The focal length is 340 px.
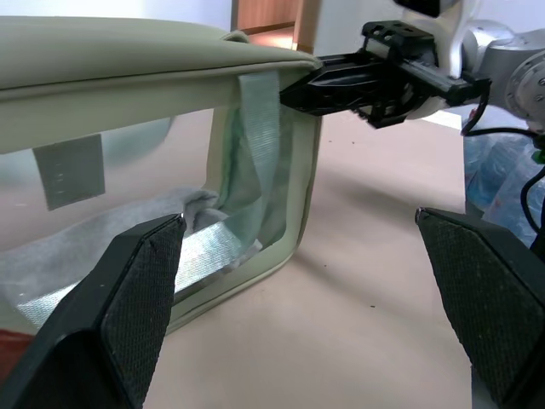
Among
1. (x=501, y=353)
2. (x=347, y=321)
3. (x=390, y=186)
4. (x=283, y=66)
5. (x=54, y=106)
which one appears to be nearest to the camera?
(x=501, y=353)

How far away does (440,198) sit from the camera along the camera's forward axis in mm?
391

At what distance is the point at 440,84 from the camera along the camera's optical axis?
196 mm

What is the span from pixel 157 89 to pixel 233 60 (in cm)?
3.9

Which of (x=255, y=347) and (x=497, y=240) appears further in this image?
(x=255, y=347)

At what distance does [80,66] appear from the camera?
0.112 metres

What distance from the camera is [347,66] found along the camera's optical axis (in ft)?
0.684

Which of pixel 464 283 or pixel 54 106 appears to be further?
pixel 54 106

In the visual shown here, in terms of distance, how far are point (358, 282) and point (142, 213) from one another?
180mm

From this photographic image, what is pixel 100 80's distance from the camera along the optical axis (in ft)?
0.392

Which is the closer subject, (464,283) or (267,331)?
(464,283)

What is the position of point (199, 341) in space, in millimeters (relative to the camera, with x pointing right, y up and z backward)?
(-45, -83, -205)

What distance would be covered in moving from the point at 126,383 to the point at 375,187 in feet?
1.177

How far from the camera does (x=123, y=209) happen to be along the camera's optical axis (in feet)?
0.911

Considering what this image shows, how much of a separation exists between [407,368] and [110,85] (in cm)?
21.9

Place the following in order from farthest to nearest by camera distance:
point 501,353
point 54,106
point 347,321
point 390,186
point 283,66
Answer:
point 390,186, point 347,321, point 283,66, point 54,106, point 501,353

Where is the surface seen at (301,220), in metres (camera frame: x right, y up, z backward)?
(0.021, -0.012, -0.264)

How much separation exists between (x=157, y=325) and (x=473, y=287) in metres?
0.071

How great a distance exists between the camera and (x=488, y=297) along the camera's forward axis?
7.0 cm

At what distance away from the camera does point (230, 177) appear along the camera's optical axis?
21.0 centimetres

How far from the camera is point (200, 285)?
0.217 m

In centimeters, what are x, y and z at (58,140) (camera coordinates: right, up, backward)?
(-7.9, 2.4, -12.3)

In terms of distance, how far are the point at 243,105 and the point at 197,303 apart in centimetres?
12.9
